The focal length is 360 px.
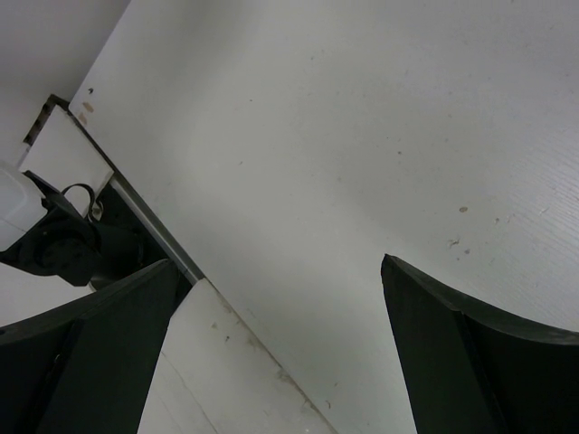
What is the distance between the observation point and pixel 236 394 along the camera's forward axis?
0.342m

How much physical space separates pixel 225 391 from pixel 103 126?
1.267ft

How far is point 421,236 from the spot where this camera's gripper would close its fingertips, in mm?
179

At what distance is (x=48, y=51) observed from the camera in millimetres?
516

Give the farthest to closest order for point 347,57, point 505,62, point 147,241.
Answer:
point 147,241, point 347,57, point 505,62

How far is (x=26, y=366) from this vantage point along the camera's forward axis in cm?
6.6

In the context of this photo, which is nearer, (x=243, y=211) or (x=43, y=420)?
(x=43, y=420)

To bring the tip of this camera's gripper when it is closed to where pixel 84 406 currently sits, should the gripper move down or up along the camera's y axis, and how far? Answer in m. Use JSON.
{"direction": "down", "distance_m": 0.025}

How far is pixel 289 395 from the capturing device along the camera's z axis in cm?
31.8

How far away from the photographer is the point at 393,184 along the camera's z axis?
0.305 metres

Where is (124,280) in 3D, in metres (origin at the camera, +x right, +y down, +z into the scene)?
(-0.054, 0.020, 0.116)

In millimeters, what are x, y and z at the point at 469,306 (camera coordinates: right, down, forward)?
(45, 22, 90)

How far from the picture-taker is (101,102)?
0.503 meters

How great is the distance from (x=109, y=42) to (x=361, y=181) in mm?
446

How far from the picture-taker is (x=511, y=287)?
0.257m

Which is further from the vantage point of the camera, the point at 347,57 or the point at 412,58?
the point at 347,57

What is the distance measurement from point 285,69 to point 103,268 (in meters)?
0.281

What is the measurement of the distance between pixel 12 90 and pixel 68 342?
1.995 ft

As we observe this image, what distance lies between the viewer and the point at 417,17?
31.6cm

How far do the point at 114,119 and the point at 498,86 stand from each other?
455 millimetres

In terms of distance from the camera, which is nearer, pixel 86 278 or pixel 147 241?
pixel 86 278

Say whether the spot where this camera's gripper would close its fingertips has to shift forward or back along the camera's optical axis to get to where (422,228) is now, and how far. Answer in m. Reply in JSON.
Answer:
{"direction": "forward", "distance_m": 0.140}

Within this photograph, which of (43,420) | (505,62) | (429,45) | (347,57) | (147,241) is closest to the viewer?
(43,420)

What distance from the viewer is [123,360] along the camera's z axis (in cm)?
10.2

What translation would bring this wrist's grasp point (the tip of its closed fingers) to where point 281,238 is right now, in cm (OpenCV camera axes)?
(-0.4, -0.1, 19.6)

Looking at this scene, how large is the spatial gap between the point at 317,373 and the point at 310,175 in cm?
17.9

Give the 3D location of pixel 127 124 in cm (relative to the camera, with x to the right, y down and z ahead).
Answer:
(-21.8, -12.7, 47.2)
